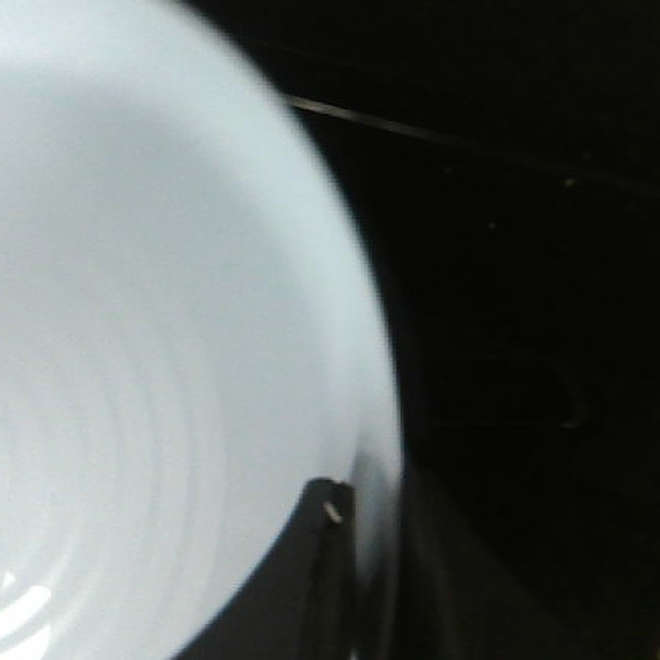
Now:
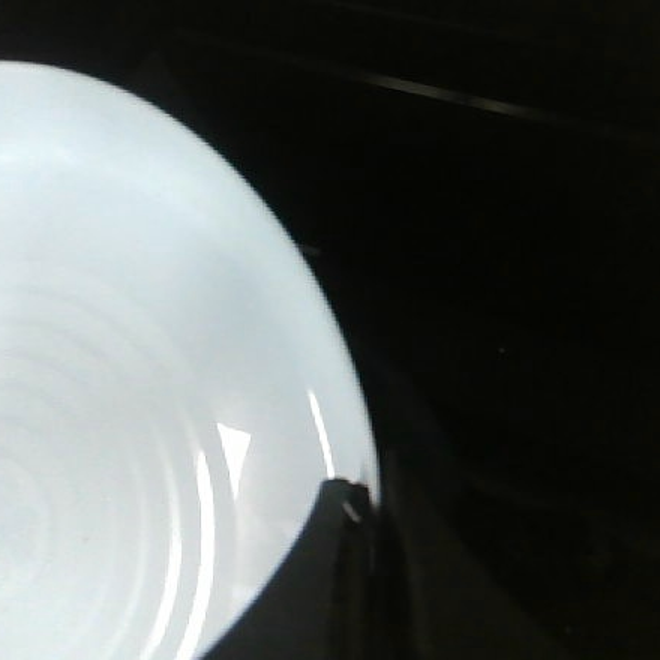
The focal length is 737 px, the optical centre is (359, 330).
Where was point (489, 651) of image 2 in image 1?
on the gripper
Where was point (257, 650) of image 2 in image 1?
on the gripper
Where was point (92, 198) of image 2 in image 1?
out of view
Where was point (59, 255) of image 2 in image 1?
out of view
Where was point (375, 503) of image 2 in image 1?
on the gripper
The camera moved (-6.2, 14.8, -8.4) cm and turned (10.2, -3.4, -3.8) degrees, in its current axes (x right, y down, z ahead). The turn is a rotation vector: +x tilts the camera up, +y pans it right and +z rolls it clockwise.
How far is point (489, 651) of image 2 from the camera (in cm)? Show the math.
In image 1: it moves with the camera, so can't triangulate
Depth by eye ≈ 6.9 cm
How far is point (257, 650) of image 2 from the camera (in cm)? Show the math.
In image 1: it moves with the camera, so can't triangulate
Depth by eye ≈ 7.0 cm
